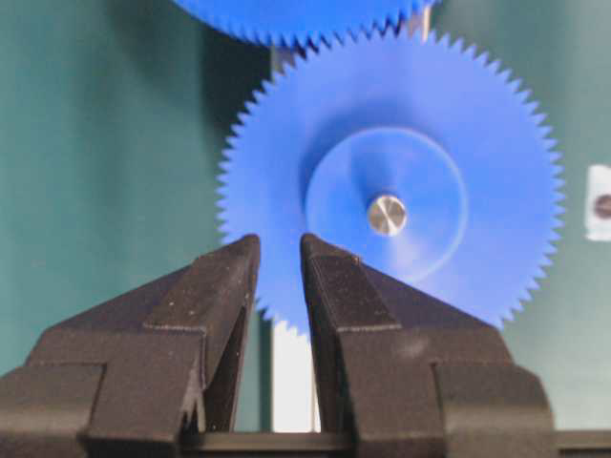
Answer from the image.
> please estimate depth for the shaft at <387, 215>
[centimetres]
~18.8 cm.
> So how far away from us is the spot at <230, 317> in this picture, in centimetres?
~12.8 cm.
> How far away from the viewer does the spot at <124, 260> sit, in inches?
~10.7 in.
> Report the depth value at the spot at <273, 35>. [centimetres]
~21.6 cm.
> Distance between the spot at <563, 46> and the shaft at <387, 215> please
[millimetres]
~120 mm.
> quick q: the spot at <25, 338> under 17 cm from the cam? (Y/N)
N.
